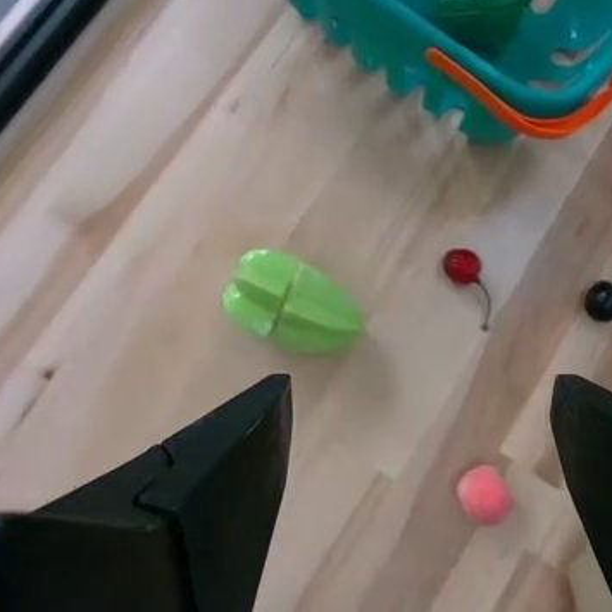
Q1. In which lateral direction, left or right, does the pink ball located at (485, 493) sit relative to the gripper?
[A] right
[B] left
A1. A

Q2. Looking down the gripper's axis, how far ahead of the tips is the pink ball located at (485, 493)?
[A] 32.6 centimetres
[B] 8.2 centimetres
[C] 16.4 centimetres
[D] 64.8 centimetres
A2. C

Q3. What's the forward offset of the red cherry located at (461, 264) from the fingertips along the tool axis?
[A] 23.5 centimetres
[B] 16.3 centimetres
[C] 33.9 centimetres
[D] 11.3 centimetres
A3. A

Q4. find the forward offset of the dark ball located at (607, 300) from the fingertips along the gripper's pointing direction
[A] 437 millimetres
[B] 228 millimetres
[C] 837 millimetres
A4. B

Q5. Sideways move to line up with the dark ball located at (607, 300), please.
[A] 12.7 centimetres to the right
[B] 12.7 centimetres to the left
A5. A

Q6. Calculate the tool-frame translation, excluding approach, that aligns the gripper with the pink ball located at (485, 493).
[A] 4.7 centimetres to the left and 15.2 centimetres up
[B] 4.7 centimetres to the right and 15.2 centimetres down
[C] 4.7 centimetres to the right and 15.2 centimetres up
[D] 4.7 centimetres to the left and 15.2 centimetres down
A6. B

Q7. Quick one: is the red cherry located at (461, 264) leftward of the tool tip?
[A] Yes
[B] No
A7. B

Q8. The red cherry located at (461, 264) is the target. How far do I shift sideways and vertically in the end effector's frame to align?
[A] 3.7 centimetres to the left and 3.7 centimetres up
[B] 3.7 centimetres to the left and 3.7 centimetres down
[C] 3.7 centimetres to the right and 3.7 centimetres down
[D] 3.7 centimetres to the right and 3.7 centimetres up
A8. C

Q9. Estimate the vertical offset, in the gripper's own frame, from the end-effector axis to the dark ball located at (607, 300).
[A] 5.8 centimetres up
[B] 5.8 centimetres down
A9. B

